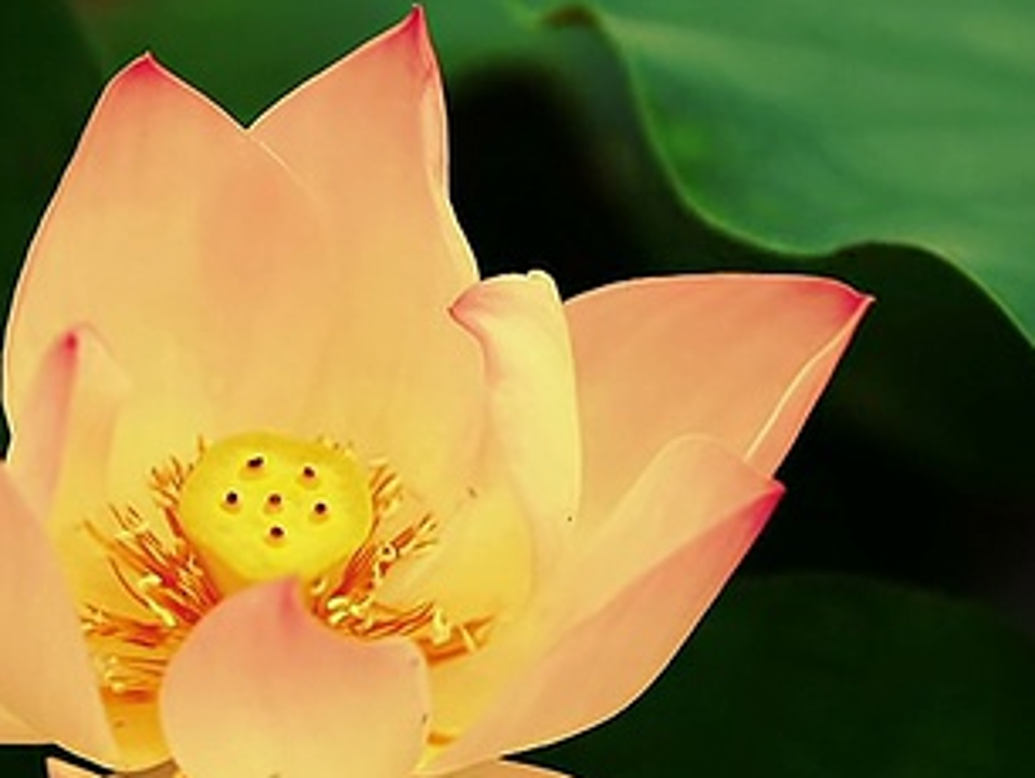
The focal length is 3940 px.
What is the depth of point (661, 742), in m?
0.711
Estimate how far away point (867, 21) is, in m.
0.763
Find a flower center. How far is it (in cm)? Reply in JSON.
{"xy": [255, 546], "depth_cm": 59.9}
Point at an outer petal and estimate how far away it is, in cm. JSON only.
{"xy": [387, 255], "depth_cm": 62.6}
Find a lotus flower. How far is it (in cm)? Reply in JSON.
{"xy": [279, 573], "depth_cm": 60.2}
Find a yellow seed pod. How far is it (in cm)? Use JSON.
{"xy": [275, 509], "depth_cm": 60.3}
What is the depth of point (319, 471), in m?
0.611
